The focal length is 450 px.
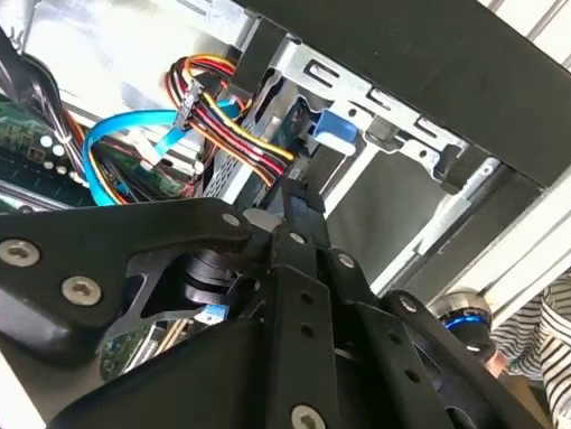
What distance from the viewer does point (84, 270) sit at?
74 millimetres

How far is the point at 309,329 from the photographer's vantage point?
83 mm

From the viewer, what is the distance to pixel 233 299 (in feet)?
0.351

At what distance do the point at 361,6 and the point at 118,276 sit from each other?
10.6 centimetres

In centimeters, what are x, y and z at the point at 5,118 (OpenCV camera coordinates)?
(-19.1, -6.6, 29.4)

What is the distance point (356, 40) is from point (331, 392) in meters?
0.108

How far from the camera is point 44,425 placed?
58 mm

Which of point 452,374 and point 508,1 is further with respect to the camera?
point 508,1

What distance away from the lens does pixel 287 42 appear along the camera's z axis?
0.142 m

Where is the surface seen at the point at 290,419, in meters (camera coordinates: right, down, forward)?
(0.001, 0.029, 0.062)

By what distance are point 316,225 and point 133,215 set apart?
0.204 feet

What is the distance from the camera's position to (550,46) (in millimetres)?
332

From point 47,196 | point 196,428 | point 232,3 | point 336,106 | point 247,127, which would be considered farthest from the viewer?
point 47,196

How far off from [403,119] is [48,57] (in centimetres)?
25.3

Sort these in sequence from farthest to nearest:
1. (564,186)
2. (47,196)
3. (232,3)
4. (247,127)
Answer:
(564,186), (47,196), (247,127), (232,3)

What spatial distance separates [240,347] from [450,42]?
0.117m

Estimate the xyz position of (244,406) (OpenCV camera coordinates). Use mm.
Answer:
(-6, 30, 68)

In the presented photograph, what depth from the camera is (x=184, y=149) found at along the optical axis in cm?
33.4

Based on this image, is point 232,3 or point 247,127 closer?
point 232,3

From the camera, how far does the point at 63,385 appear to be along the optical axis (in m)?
0.064

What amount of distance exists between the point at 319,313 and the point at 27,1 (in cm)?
22.9

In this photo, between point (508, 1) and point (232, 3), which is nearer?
point (232, 3)

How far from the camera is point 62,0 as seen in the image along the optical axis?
276 mm
